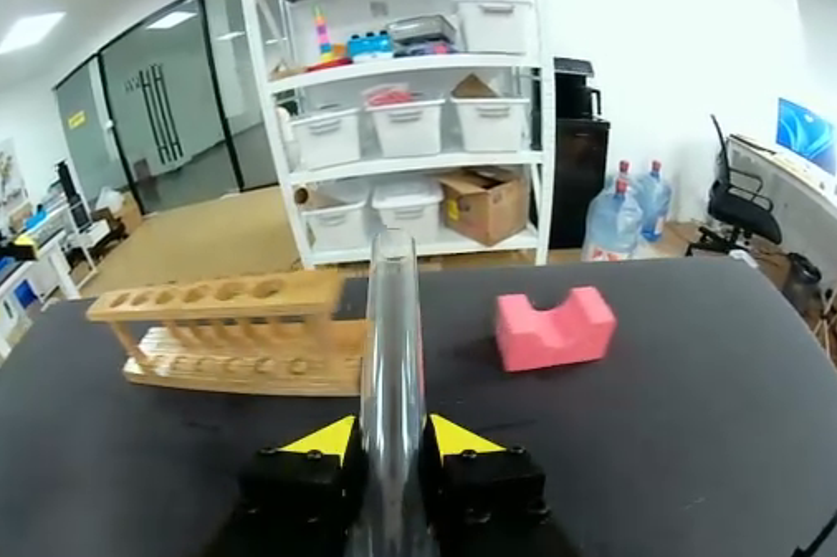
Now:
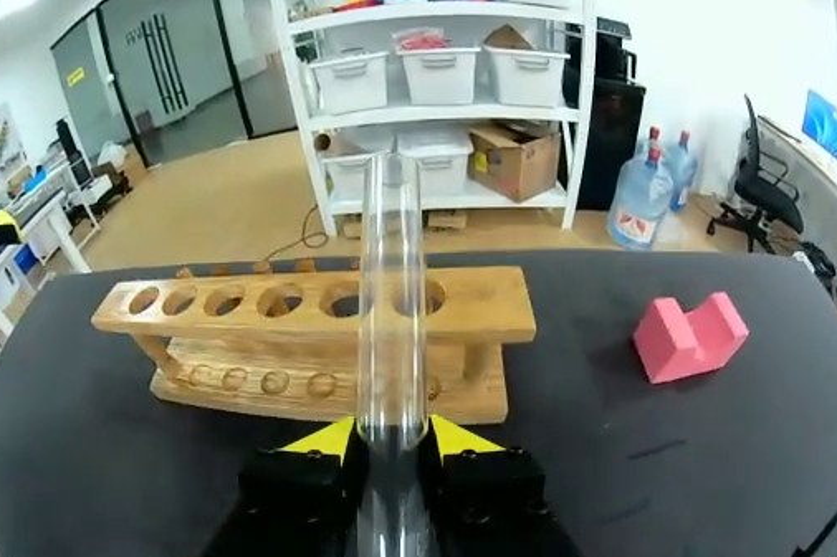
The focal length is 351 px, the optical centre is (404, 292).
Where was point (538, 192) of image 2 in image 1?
[509, 235]
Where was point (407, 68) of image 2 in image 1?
[377, 123]
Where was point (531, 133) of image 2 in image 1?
[499, 177]
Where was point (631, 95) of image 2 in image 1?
[595, 131]
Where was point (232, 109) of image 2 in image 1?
[224, 162]
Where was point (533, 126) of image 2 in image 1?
[501, 171]
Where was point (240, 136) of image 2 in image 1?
[232, 189]
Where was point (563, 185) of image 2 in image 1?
[534, 226]
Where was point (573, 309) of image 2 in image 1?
[444, 314]
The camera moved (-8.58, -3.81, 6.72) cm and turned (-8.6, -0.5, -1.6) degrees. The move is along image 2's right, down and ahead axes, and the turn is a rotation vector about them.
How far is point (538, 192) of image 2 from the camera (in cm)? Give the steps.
Match in image 1: (509, 235)
Lens distortion: too large to triangulate
Depth ~ 145.5 cm
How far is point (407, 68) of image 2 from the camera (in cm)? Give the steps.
Match in image 1: (377, 123)
Lens distortion: too large to triangulate
Depth ~ 106.4 cm
